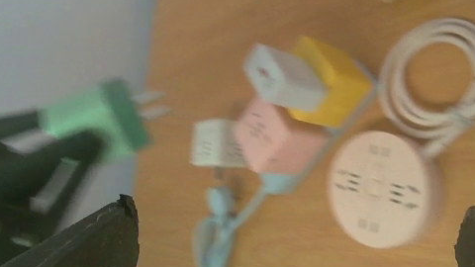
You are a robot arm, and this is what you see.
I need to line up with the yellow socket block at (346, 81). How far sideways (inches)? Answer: For the yellow socket block at (346, 81): 1.7 in to the right.
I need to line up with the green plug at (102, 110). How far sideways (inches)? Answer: For the green plug at (102, 110): 4.1 in to the left.
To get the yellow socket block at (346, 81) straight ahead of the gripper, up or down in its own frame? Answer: In the gripper frame, the vertical direction toward the yellow socket block at (346, 81) is down.
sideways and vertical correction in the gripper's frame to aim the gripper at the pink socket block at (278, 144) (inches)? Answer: In the gripper's frame, pointing the fingers straight at the pink socket block at (278, 144) calls for a shift of 0.7 in to the left and 5.2 in down.
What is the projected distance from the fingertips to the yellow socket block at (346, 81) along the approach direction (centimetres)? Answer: I'd say 23.9 cm.
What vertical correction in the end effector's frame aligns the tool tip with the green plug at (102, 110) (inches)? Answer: In the gripper frame, the vertical correction needed to align with the green plug at (102, 110) is 1.2 in down.
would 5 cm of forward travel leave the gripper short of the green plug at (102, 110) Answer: Yep.
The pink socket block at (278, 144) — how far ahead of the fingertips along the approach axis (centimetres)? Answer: Roughly 22.8 cm.
